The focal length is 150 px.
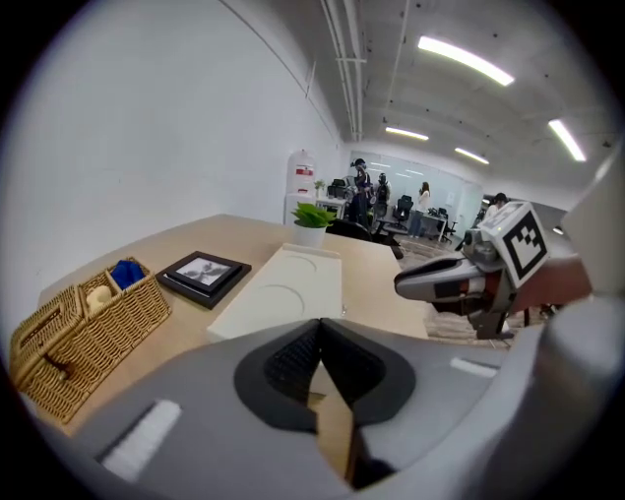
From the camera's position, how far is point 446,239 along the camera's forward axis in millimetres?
3605

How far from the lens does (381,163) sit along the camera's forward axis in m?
4.055

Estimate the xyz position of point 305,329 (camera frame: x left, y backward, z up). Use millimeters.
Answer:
(5, -92, -53)

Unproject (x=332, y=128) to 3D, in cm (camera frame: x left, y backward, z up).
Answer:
(-42.0, -263.4, 261.2)

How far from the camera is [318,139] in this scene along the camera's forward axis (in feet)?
6.911

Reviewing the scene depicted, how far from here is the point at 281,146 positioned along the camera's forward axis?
1.293 m

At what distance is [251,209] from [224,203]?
289 millimetres

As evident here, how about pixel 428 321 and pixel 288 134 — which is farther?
pixel 288 134

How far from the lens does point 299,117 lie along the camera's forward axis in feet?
4.607

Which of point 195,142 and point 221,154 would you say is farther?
point 221,154

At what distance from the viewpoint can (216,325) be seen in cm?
13.3

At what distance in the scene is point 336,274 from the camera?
0.873 ft

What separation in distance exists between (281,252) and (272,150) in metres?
1.293

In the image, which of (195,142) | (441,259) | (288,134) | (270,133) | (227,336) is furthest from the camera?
(288,134)

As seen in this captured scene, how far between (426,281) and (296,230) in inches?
14.43

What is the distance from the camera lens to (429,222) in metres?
3.590

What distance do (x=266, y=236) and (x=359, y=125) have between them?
13.991 ft

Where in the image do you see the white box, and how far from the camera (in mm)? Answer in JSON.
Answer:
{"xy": [283, 292], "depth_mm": 204}
